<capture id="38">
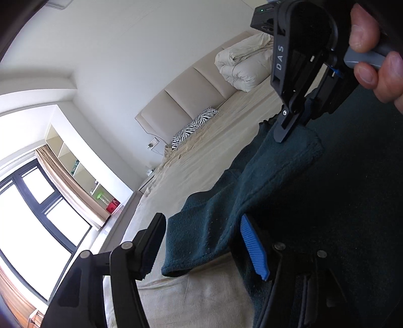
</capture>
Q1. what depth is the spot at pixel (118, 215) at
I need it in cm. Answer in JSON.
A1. {"answer_cm": 164.6}

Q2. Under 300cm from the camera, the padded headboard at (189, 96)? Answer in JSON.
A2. {"answer": true}

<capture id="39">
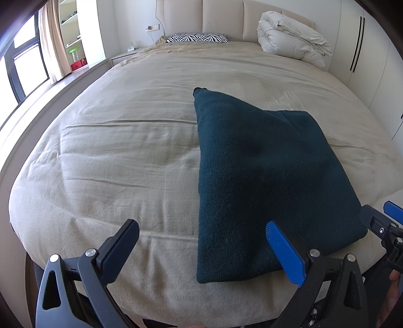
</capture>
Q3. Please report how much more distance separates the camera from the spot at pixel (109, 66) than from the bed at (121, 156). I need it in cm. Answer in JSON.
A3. {"answer_cm": 120.8}

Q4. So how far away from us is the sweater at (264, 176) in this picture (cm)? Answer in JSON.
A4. {"answer_cm": 15.4}

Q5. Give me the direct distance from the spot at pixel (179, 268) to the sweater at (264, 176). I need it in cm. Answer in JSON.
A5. {"answer_cm": 12.7}

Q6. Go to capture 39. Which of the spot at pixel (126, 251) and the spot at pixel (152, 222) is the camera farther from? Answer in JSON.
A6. {"answer": "spot at pixel (152, 222)"}

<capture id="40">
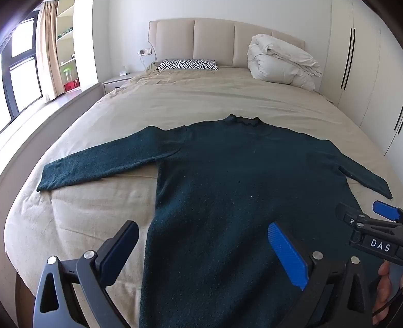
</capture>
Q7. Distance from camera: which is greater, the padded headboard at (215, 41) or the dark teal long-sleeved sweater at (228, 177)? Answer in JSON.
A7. {"answer": "padded headboard"}

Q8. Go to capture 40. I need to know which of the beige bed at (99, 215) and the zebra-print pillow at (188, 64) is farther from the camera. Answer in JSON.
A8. {"answer": "zebra-print pillow"}

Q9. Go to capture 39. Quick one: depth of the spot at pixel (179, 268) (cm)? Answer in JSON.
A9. {"answer_cm": 13.2}

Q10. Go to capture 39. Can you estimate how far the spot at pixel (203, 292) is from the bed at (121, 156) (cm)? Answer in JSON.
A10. {"answer_cm": 21.0}

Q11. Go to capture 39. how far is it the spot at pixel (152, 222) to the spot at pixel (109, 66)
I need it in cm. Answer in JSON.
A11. {"answer_cm": 225.7}

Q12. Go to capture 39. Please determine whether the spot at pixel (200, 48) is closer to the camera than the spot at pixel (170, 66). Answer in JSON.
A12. {"answer": false}

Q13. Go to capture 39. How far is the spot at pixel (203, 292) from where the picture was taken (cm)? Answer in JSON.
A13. {"answer_cm": 11.7}

